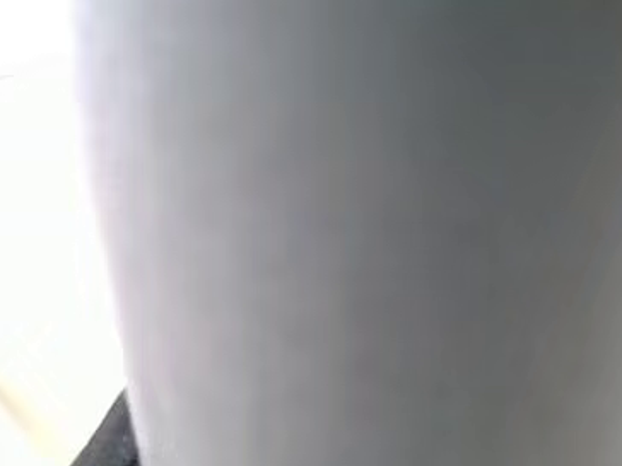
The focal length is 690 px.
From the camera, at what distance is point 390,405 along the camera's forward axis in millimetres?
48

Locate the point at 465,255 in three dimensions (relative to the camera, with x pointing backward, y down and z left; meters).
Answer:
(-0.043, 0.001, -0.010)

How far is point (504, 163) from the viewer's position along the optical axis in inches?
1.62

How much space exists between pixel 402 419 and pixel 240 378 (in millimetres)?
12

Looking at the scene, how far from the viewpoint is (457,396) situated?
0.154 ft

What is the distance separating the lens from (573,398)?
0.157 ft

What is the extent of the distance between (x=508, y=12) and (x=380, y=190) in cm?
1.2

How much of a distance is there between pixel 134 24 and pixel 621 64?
0.029 metres

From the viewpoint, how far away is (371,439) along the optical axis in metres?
0.049

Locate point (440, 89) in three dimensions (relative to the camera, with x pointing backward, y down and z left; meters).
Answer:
(-0.040, -0.008, -0.007)

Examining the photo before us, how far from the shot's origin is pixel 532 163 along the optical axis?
0.135ft

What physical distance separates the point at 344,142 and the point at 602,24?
0.051 ft

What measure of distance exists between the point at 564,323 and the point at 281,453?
0.074 ft

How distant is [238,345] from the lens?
0.049m

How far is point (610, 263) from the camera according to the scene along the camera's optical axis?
0.044 meters

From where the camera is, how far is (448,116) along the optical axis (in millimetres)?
41

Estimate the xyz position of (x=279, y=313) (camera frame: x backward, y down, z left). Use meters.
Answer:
(-0.047, 0.006, 0.002)

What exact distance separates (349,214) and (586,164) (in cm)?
1.4
